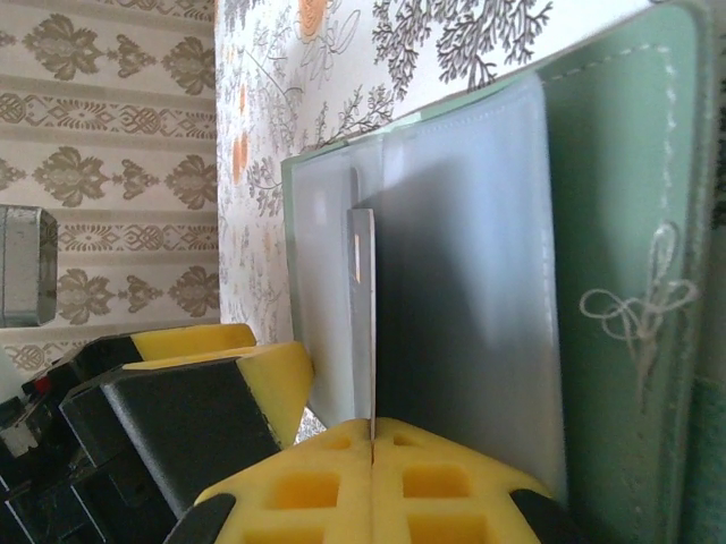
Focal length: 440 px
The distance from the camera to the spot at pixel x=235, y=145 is 37.3 centimeters.
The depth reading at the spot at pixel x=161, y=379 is 12.5 centimeters.
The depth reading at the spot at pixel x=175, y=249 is 56.4 centimeters.
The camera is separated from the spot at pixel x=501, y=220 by 7.6 centimeters.
